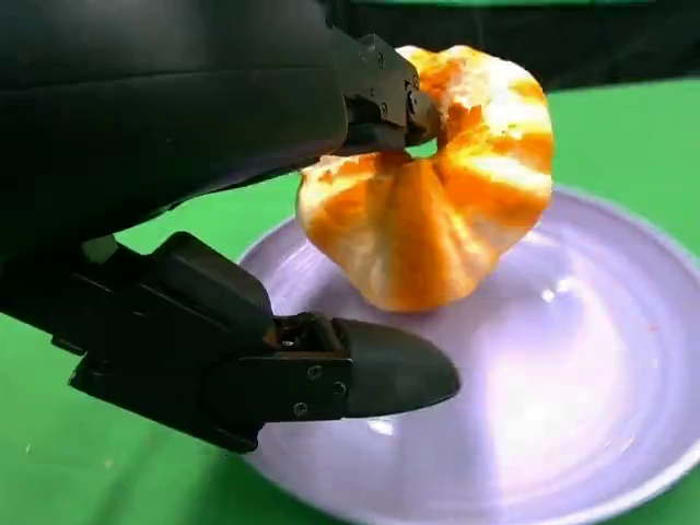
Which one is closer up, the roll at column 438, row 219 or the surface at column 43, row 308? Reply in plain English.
From the camera's viewpoint, the closer of the roll at column 438, row 219 and the surface at column 43, row 308 is the surface at column 43, row 308.
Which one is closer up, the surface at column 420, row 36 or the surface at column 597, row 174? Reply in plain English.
From the camera's viewpoint, the closer of the surface at column 420, row 36 and the surface at column 597, row 174 is the surface at column 597, row 174.
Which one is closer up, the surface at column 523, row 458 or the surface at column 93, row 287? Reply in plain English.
From the camera's viewpoint, the closer of the surface at column 523, row 458 and the surface at column 93, row 287 is the surface at column 93, row 287.
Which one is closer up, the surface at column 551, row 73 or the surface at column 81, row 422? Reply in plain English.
From the camera's viewpoint, the closer of the surface at column 551, row 73 and the surface at column 81, row 422 is the surface at column 81, row 422.
